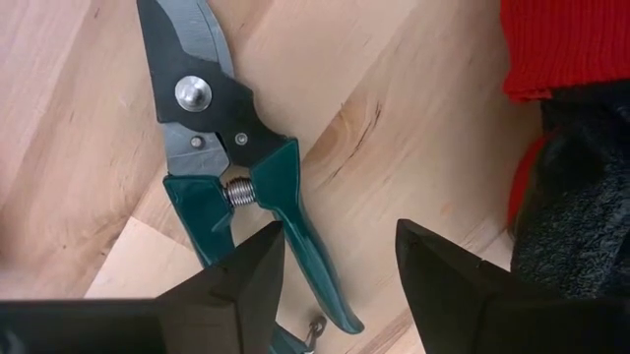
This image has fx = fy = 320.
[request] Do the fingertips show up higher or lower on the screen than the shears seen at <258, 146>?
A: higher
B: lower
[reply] B: lower
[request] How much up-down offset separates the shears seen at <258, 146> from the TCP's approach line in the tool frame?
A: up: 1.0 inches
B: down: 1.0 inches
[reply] A: up: 1.0 inches
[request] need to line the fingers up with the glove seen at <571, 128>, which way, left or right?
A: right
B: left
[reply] A: right
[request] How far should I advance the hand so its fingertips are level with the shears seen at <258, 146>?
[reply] 0.7 inches
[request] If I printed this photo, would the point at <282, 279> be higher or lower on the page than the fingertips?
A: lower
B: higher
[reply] A: lower
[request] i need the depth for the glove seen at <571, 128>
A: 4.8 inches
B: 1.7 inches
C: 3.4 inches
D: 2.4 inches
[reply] C: 3.4 inches
